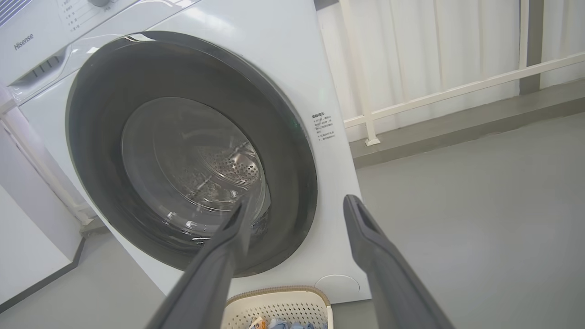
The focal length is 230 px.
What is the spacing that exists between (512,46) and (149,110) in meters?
1.594

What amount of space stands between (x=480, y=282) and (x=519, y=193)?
413mm

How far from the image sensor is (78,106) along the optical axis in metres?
0.368

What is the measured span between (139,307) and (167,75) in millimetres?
928

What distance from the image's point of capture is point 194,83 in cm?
33.8

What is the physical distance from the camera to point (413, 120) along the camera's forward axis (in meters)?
1.378

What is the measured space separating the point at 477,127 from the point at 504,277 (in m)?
0.852

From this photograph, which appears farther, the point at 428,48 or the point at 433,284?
the point at 428,48

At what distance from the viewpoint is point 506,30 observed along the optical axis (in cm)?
102.4

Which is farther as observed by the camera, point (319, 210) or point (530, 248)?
point (530, 248)

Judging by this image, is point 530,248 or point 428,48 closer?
point 530,248

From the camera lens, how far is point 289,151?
354 mm

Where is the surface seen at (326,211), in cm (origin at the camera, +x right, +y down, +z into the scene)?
(6.9, 6.1, 45.5)

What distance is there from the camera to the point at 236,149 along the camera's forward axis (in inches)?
17.42

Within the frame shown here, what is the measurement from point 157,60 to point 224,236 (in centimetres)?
34.8

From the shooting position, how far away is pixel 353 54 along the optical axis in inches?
44.81

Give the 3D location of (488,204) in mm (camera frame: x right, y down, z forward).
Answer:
(654, 78, 729)

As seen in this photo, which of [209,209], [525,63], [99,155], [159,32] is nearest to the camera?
[159,32]

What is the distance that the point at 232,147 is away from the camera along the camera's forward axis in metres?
0.441

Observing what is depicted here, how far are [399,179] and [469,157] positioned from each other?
12.55 inches

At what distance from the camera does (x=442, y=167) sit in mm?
1006

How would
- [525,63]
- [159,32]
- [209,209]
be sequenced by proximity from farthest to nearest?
[525,63], [209,209], [159,32]

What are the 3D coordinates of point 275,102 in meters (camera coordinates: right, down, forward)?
(-0.023, -0.112, 0.317)
